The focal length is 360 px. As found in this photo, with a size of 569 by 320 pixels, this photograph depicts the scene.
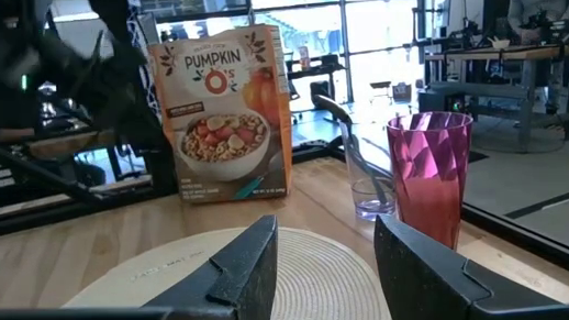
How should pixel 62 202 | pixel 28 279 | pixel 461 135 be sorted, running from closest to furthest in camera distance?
1. pixel 461 135
2. pixel 28 279
3. pixel 62 202

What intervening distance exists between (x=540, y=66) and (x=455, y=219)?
338.6cm

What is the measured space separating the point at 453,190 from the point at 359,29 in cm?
496.7

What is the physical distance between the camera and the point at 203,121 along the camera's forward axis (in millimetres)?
613

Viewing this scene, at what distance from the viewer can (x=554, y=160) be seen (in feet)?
8.865

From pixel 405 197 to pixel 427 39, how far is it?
3825 mm

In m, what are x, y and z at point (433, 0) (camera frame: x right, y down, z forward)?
(1.936, -2.064, 4.606)

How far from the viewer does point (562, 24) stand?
2.843 m

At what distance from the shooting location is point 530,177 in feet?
8.140

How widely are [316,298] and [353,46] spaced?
16.358 ft

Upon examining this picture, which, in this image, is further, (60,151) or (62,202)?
(60,151)

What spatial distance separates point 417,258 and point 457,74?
4.128 meters

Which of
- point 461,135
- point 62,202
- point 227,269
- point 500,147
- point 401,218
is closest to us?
point 227,269

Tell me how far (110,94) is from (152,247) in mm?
224

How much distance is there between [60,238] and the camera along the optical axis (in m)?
0.612

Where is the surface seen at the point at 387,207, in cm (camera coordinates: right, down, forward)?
(14.7, 6.8, 50.4)

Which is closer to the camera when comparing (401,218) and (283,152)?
(401,218)

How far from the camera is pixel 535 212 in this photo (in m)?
2.020

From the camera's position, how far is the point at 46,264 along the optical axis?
529 millimetres

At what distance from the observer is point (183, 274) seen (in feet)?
1.464

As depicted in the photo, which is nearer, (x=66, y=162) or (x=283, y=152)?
(x=283, y=152)

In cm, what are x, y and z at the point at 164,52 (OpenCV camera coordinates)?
(-19.2, -17.2, 58.9)

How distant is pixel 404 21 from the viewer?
4.945 meters
